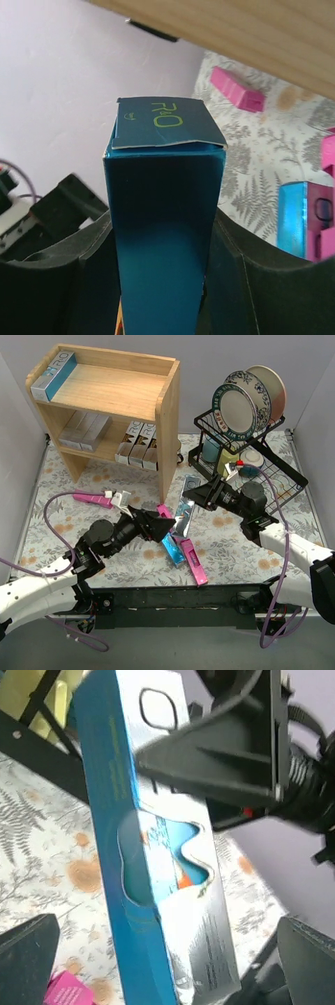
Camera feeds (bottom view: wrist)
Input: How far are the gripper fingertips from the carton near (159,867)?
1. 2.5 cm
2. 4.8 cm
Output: 2. 4.8 cm
